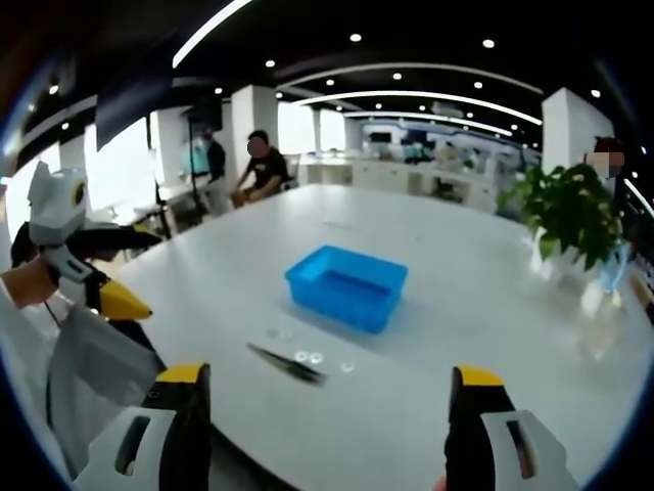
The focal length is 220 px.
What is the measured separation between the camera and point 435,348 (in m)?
0.263

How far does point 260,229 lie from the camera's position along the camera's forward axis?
667 millimetres

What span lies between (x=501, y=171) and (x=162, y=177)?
5.210m

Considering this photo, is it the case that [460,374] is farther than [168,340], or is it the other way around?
[168,340]

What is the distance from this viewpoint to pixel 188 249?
1.854 feet

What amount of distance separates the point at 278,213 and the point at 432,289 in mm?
627

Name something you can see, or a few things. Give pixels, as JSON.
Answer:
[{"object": "dark shirt", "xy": [262, 164]}]

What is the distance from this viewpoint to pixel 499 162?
2084 mm

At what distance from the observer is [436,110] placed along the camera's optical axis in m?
3.549

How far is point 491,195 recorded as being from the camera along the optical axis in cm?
186.6

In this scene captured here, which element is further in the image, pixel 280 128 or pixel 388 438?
pixel 280 128

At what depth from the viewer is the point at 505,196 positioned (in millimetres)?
452

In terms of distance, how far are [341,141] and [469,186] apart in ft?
13.340

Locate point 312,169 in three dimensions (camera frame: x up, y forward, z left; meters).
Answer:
(1.462, 3.253, 0.286)

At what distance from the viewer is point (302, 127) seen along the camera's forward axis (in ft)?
14.515

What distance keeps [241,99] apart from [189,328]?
438.8 centimetres

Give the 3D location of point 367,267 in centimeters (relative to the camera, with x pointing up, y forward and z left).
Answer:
(-1.2, 39.0, -6.8)

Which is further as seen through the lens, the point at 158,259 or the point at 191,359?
the point at 158,259
